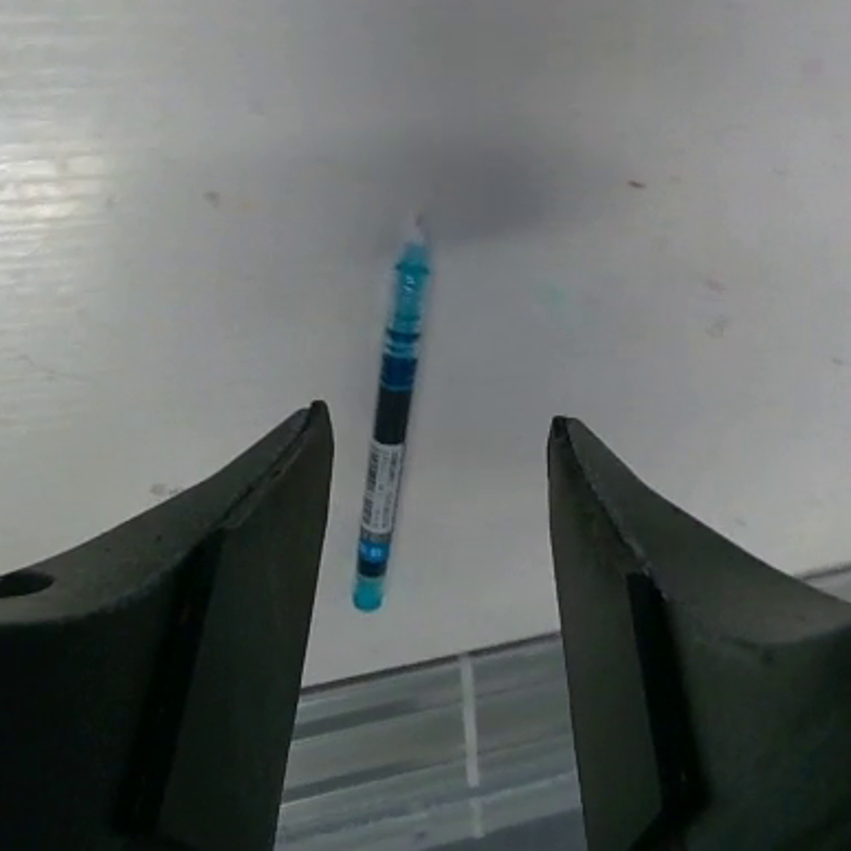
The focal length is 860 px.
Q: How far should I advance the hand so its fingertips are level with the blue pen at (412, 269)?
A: 2.9 inches
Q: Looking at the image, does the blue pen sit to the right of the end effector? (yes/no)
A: no
